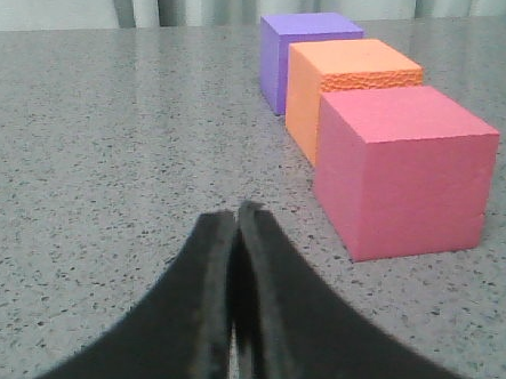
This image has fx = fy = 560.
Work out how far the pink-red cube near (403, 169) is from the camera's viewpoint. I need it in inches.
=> around 9.3 in
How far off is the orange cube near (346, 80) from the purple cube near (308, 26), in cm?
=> around 10.3 cm
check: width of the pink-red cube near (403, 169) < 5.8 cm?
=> no
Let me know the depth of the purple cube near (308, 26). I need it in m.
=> around 0.398 m
